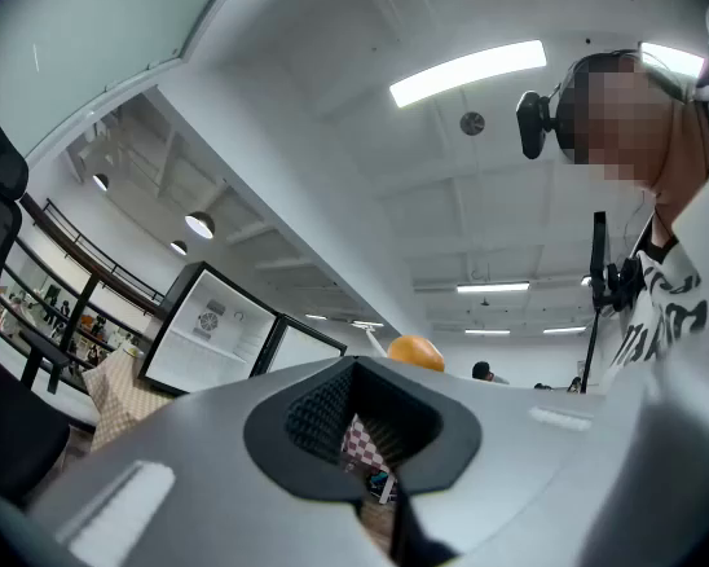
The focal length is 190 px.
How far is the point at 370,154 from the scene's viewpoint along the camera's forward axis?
2.434m

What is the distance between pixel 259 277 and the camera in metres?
5.908

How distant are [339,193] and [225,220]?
11.452 ft

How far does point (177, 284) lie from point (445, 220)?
135.24 inches

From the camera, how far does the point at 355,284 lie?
8.980ft

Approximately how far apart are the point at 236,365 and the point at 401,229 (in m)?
3.372

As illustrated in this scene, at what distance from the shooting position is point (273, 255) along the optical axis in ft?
16.461

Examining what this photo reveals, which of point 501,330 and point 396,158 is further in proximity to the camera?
point 501,330

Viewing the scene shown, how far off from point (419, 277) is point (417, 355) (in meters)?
4.585

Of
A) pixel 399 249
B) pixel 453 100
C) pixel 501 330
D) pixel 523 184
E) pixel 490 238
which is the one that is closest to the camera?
pixel 453 100

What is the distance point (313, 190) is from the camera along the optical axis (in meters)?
2.104

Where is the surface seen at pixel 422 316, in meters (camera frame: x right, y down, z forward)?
(1.855, 0.927, 5.203)

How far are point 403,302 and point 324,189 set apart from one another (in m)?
2.807

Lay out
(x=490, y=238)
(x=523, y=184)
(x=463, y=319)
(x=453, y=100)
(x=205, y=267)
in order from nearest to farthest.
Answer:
1. (x=205, y=267)
2. (x=453, y=100)
3. (x=523, y=184)
4. (x=490, y=238)
5. (x=463, y=319)

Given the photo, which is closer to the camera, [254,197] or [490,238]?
[254,197]

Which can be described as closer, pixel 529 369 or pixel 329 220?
pixel 329 220

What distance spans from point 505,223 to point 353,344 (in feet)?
16.879

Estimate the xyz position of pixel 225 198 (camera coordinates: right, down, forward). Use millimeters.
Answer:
(-2798, -1774, 3554)

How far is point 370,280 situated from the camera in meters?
3.061

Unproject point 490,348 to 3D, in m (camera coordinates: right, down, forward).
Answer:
(3.983, 2.006, 4.986)

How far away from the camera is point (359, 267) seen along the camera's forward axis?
9.220 feet

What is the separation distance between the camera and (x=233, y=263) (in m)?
5.282

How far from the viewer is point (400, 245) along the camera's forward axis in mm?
3832
